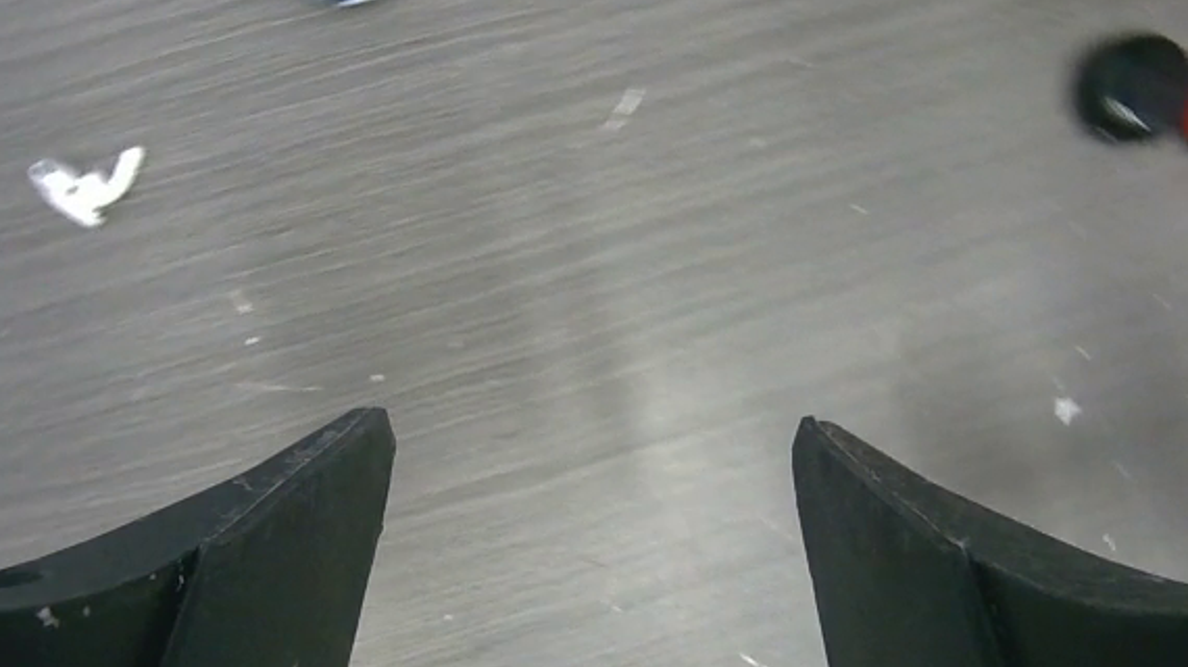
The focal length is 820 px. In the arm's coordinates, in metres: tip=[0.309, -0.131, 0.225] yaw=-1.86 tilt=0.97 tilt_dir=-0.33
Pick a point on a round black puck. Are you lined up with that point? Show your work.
Round black puck: pixel (1132, 84)
Where the gripper would land if it went straight down: (567, 415)
Gap right in the image ≈ 0.244 m
Gap up in the image ≈ 0.146 m
Image right, in the arm's axes = (cos(yaw), sin(yaw)) = (cos(-1.86), sin(-1.86)) = (-0.285, -0.958)
Image up, in the arm's axes = (-sin(yaw), cos(yaw)) = (0.958, -0.285)
Move = gap right × image right + gap up × image up = 0.244 × (-0.285, -0.958) + 0.146 × (0.958, -0.285) = (0.070, -0.275) m
Goal = tip + move = (0.309, -0.131) + (0.070, -0.275) = (0.379, -0.406) m
Length of the move = √(0.070² + (-0.275)²) = 0.284 m
Lined up (within 0.02 m)? 0.284 ≥ 0.02, so no
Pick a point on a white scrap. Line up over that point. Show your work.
White scrap: pixel (84, 184)
Where the gripper would land if it went straight down: (567, 415)
Gap right in the image ≈ -0.206 m
Gap up in the image ≈ 0.095 m
Image right, in the arm's axes = (cos(yaw), sin(yaw)) = (cos(-1.86), sin(-1.86)) = (-0.285, -0.958)
Image up, in the arm's axes = (-sin(yaw), cos(yaw)) = (0.958, -0.285)
Move = gap right × image right + gap up × image up = -0.206 × (-0.285, -0.958) + 0.095 × (0.958, -0.285) = (0.150, 0.170) m
Goal = tip + move = (0.309, -0.131) + (0.150, 0.170) = (0.459, 0.039) m
Length of the move = √(0.150² + 0.170²) = 0.227 m
Lined up to begin with (within 0.02 m)? 0.227 ≥ 0.02, so no
